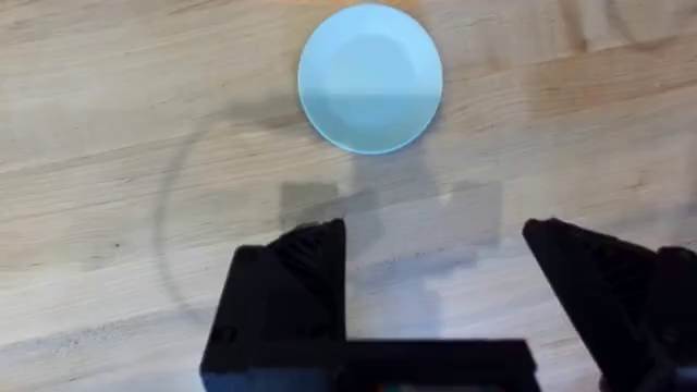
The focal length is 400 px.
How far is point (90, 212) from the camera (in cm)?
32.1
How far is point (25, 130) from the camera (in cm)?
31.0
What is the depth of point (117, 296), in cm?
33.2
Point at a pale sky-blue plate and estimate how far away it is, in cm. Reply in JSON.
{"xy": [370, 78], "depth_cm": 31.7}
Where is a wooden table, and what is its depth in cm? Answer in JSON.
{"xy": [97, 131], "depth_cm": 31.3}
